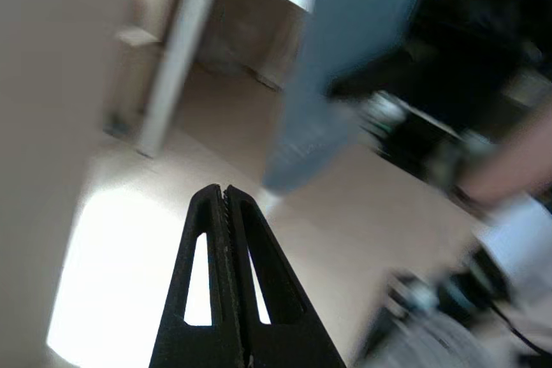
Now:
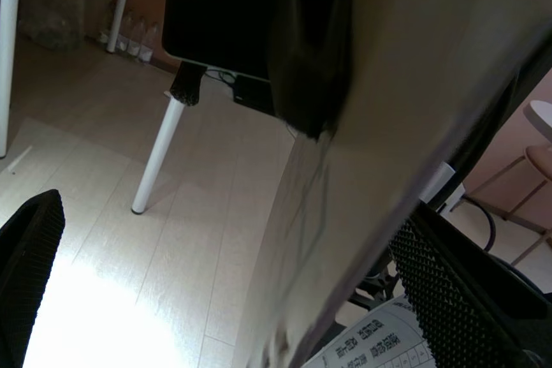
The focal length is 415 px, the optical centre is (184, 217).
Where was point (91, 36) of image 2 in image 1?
[252, 67]
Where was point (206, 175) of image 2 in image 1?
[327, 215]
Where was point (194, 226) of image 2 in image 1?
[301, 260]
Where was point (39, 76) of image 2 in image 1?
[197, 96]
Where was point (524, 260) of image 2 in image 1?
out of view
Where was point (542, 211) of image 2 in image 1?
out of view
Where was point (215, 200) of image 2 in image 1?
[329, 242]
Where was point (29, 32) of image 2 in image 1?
[199, 57]
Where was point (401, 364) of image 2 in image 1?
out of view
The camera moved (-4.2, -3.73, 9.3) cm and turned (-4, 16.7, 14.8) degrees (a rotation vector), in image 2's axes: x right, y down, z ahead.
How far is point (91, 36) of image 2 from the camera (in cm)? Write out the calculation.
In image 1: (252, 67)
Lens distortion: small
Without the rotation = (252, 67) rotated by (4, -16.7, -14.8) degrees = (85, 35)
Disparity in x = 85 - 91 = -6 px, too small to triangulate
Depth by eye: about 200.3 cm
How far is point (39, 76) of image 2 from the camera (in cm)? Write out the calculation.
In image 1: (197, 96)
Lens distortion: small
Without the rotation = (197, 96) rotated by (4, -16.7, -14.8) degrees = (35, 75)
Disparity in x = 35 - 39 = -4 px, too small to triangulate
Depth by eye: about 164.5 cm
